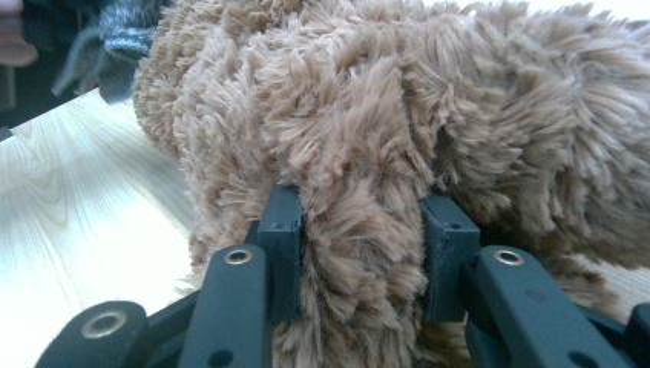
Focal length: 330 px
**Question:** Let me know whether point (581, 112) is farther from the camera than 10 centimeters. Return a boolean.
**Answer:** False

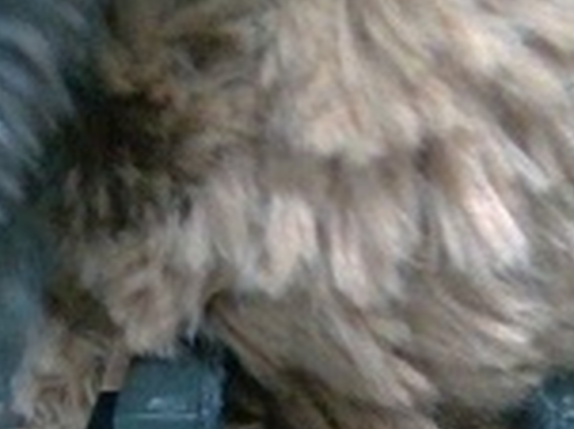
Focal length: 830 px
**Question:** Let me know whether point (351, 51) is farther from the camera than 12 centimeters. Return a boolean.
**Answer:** False

